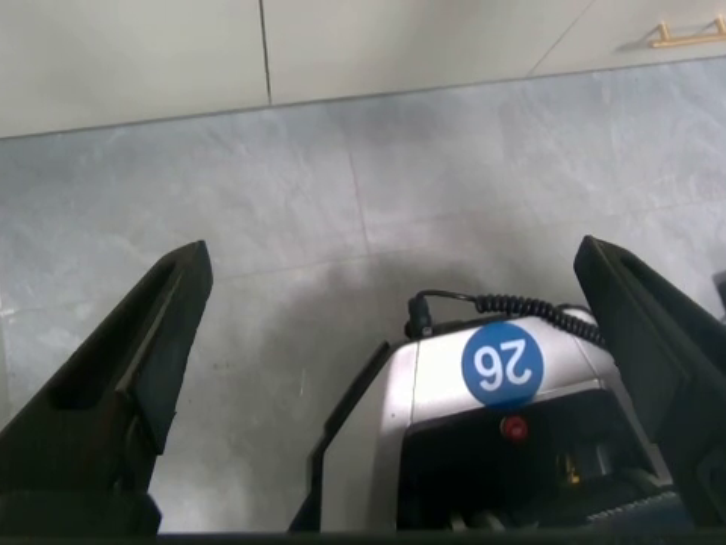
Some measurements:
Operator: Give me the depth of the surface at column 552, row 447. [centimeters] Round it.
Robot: Somewhere near 57 cm.
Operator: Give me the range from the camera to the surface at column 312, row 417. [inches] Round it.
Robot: Roughly 30 in.
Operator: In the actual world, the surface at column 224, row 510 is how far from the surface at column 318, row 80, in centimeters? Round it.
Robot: Roughly 64 cm.
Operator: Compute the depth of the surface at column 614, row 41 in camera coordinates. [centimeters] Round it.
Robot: The surface at column 614, row 41 sits about 71 cm away.
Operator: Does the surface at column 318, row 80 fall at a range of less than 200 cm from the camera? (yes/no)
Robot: Yes.
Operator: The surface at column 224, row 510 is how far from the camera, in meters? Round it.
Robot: That's 0.74 m.
